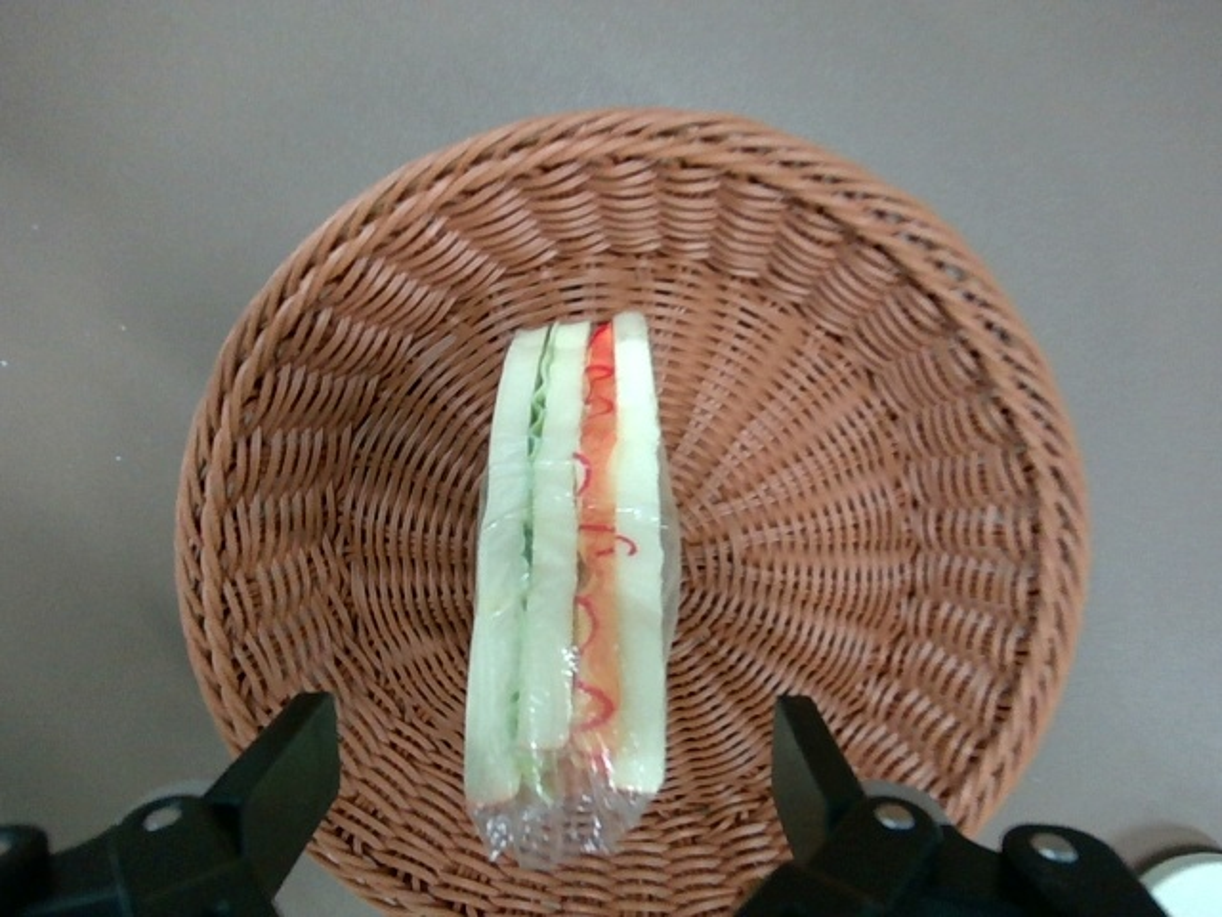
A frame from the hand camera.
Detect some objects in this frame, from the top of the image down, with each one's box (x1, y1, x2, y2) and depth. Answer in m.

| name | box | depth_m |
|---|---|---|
| brown wicker basket | [178, 111, 1088, 915] | 0.273 |
| wrapped sandwich | [466, 313, 678, 865] | 0.187 |

